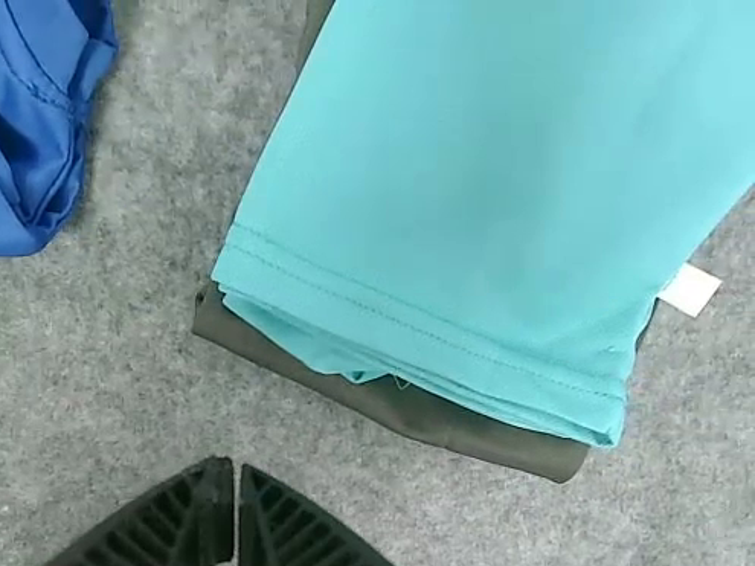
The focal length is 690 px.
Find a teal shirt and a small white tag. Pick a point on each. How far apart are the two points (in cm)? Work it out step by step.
Teal shirt: at (496, 199), depth ≈ 21.6 cm
Small white tag: at (694, 289), depth ≈ 22.1 cm
Gap in the image plane ≈ 7.1 cm
Depth gap = 22.1 - 21.6 = 0.5 cm
Straight-line distance = √(gap in the image plane² + depth gap²) = √(7.1² + 0.5²) = 7.1 cm
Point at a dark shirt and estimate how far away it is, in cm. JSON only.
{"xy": [465, 437], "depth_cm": 25.4}
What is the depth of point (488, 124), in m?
0.21
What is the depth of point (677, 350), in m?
0.30
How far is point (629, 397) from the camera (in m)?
0.30
